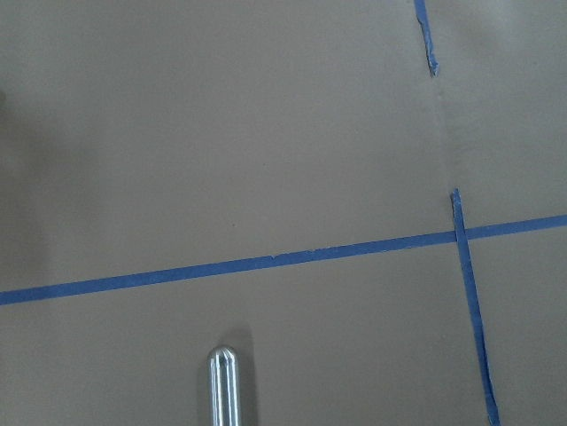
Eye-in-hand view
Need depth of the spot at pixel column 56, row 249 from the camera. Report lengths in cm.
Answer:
32.7 cm.
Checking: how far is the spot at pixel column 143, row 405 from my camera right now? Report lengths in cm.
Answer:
32.0 cm.
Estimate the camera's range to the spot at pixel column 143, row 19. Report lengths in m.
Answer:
0.357 m.
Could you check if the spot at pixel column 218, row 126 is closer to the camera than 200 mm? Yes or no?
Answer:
No.
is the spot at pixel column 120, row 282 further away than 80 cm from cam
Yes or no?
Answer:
No.
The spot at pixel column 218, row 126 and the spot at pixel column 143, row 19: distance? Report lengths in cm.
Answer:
11.5 cm.
